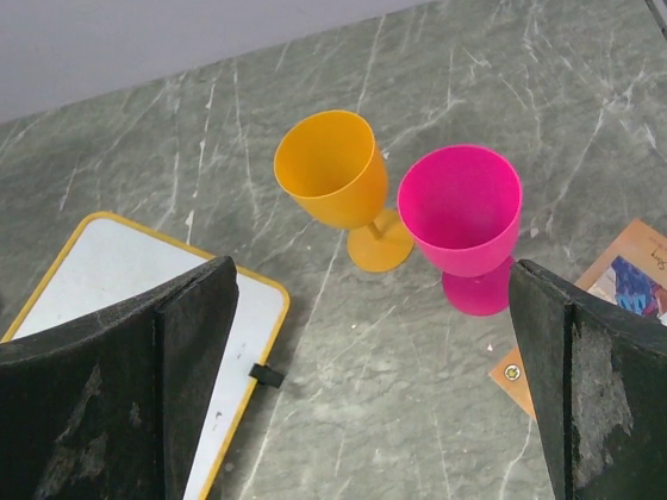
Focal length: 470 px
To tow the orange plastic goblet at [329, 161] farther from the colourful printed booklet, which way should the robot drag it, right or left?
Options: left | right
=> left
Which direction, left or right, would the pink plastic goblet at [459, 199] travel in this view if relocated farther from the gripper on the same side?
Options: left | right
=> right
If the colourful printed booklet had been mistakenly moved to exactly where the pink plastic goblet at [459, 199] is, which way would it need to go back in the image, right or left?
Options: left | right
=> right
